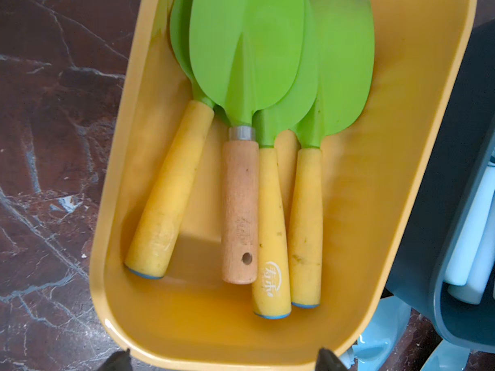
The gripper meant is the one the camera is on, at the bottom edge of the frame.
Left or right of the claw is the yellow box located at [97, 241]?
Left.

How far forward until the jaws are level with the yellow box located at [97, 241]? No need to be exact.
3 centimeters.

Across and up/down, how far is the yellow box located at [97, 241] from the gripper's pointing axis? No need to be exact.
5 centimeters left / 3 centimeters up.

